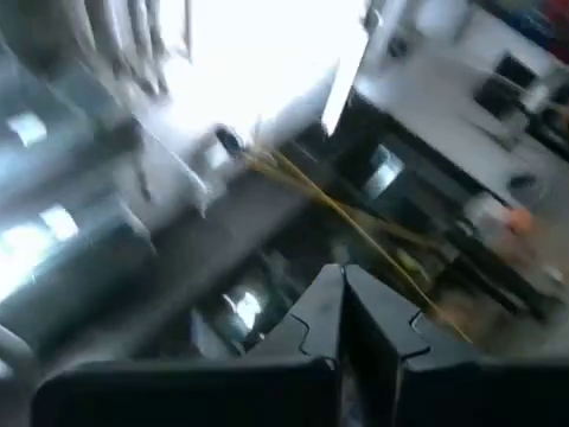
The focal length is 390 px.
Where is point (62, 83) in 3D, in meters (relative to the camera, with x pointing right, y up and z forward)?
(-1.447, 0.848, 2.604)

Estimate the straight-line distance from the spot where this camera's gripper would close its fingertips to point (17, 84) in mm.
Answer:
2991

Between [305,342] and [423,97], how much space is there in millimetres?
3978

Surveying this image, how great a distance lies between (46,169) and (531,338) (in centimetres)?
359.8

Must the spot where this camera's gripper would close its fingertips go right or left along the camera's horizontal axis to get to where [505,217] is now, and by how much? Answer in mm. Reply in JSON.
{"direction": "right", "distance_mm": 1946}

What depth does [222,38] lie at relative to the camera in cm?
284.0

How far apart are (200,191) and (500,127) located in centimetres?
289.2

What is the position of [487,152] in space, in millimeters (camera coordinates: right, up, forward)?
(1879, 564, 3428)

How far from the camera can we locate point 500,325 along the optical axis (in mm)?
3014

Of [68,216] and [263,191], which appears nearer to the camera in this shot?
[68,216]

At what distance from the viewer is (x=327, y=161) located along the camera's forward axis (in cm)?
404.8

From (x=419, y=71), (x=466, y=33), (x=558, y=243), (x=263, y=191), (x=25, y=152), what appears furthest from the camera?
(x=263, y=191)

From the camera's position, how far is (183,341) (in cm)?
373.2

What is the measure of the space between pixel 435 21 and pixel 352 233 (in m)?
2.14

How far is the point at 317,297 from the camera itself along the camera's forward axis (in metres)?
0.08

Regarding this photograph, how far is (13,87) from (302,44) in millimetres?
2062

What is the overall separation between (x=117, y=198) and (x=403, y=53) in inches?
116.31

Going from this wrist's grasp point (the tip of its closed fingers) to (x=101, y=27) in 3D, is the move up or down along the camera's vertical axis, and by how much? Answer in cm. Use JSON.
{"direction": "up", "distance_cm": 116.6}

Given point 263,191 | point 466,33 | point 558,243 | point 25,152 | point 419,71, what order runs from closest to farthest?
point 25,152 → point 558,243 → point 466,33 → point 419,71 → point 263,191

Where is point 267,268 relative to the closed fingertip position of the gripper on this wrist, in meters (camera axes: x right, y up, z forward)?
(-0.185, -0.546, 3.870)

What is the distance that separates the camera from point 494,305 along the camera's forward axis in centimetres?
342.8

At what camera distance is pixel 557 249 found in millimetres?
3064

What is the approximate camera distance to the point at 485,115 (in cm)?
338.9

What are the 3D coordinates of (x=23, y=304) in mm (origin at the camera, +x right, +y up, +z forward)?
(-2210, -770, 3395)

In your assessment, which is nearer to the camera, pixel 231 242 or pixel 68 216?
pixel 68 216

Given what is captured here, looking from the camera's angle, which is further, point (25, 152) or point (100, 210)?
point (100, 210)

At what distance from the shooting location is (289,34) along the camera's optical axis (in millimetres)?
3078
